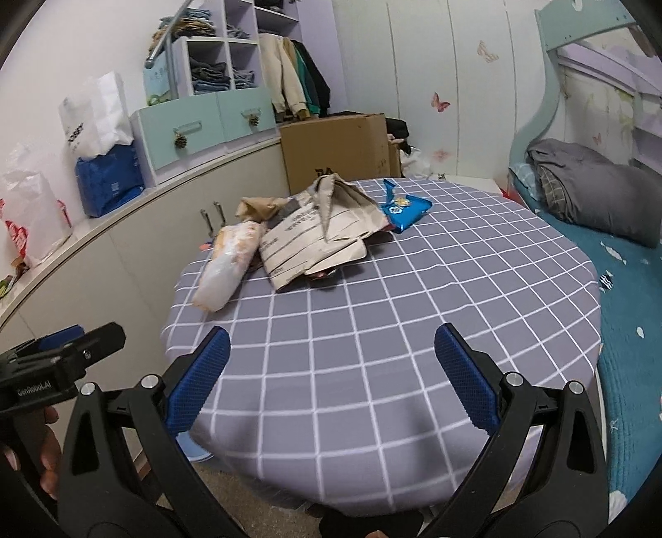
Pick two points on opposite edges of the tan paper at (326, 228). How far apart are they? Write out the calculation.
Actual size ≈ 14.3 cm
Edge pixels: (267, 272), (369, 197)
Size in pixels = √((369 − 267)² + (272 − 197)²) = 127 px
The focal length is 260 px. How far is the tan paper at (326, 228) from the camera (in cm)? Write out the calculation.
Depth = focal length × actual size / size in pixels = 260 × 14.3 / 127 = 29.3 cm
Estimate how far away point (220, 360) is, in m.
0.098
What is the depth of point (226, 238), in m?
0.270
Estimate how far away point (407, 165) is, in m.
1.427
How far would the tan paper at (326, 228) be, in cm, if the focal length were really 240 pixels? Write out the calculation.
Depth = focal length × actual size / size in pixels = 240 × 14.3 / 127 = 27.0 cm
